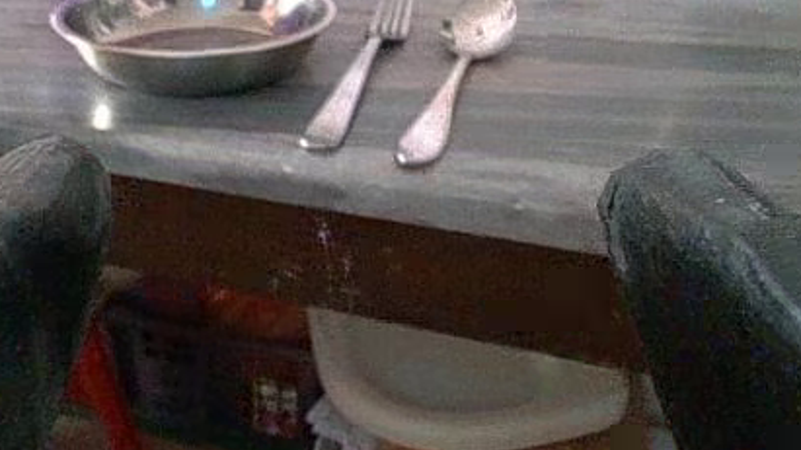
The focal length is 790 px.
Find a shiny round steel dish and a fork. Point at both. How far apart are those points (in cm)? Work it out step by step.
Shiny round steel dish: at (184, 36), depth ~ 43.5 cm
Fork: at (390, 18), depth ~ 46.7 cm
Gap across the image ~ 11.8 cm
Depth gap = 46.7 - 43.5 = 3.2 cm
Straight-line distance = sqrt(gap across the image**2 + depth gap**2) = sqrt(11.8**2 + 3.2**2) = 12.2 cm
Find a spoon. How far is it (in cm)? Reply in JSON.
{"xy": [478, 32], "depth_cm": 41.8}
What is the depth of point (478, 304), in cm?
31.9
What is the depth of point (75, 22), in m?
0.411
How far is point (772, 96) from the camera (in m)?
0.373
